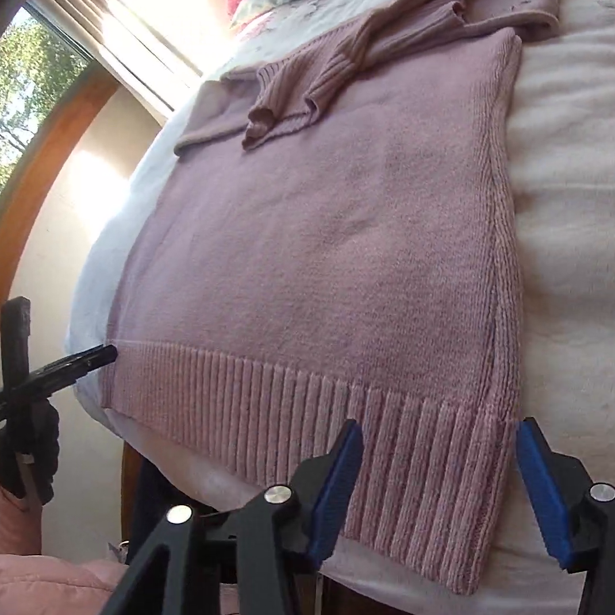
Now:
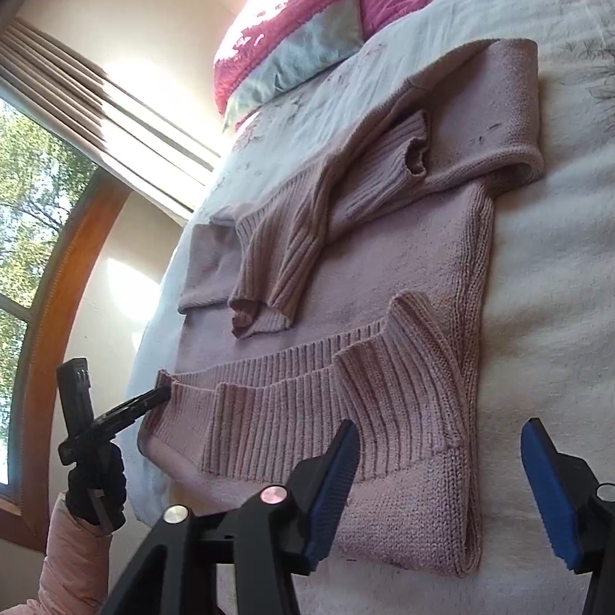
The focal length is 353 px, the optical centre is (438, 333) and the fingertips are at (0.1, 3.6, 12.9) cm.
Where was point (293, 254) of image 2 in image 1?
[332, 67]
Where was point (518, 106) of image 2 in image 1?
out of view
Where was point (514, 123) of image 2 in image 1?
[542, 1]
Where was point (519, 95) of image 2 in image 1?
out of view
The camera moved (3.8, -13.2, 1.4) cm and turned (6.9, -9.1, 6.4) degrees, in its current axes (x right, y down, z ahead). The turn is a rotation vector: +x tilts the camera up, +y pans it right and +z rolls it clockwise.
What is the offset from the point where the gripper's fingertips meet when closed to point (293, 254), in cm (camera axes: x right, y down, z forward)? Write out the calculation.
Match in image 1: (332, 67)
Lens distortion: too large to triangulate
Depth ≈ 26.1 cm
Right of the camera ≈ -11.6 cm
Down from the camera ≈ -6.4 cm
Offset = (right, down, depth) − fingertips = (-11.6, -6.4, 26.1) − (0.1, 3.6, 12.9) = (-11.7, -10.0, 13.2) cm
Between the fingers? no
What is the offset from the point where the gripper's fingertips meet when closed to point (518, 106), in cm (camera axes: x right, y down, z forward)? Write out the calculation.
Match in image 1: out of view, so can't triangulate
Depth ≈ 19.6 cm
Right of the camera ≈ 5.3 cm
Down from the camera ≈ -15.2 cm
Offset = (right, down, depth) − fingertips = (5.3, -15.2, 19.6) − (0.1, 3.6, 12.9) = (5.2, -18.8, 6.7) cm
Between the fingers? no
